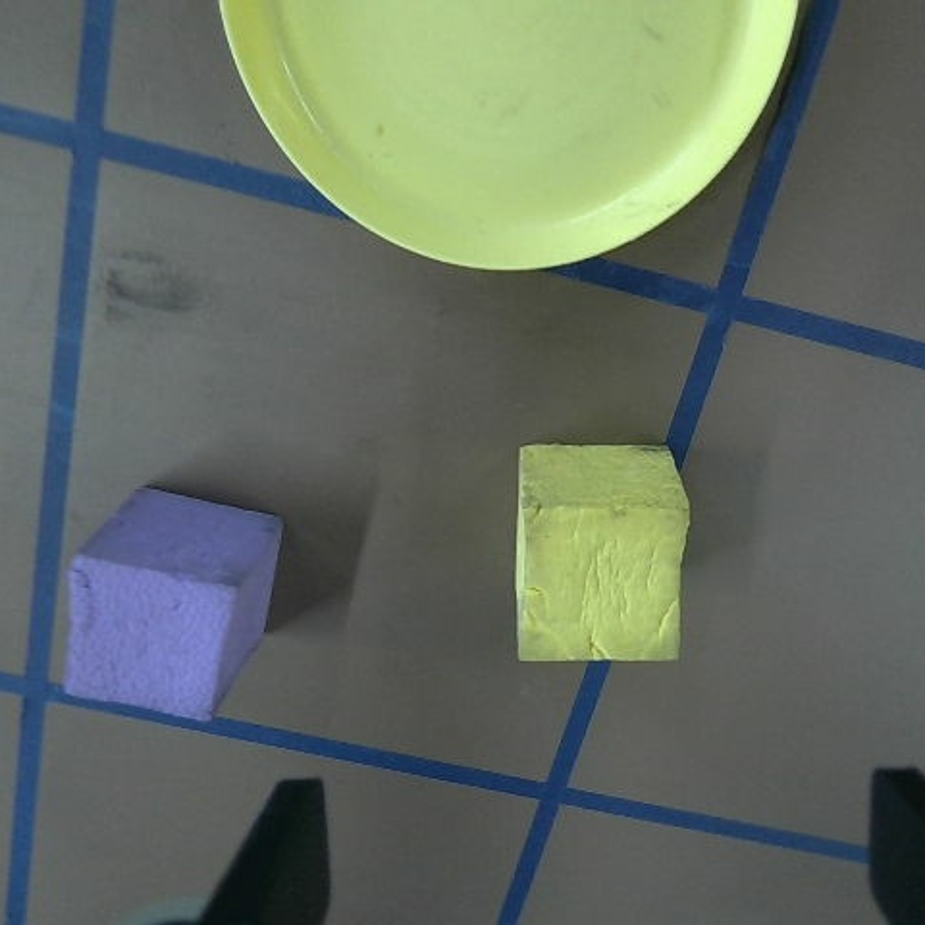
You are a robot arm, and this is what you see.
Say someone nudges the rough yellow block located at (604, 509) straight toward the middle of the picture. Would it slide left or right? -> Left
If we want the rough yellow block located at (604, 509) and the light purple block located at (170, 582) less likely to touch, which way should the rough yellow block located at (604, 509) be nudged sideways in the picture, left or right? -> Right
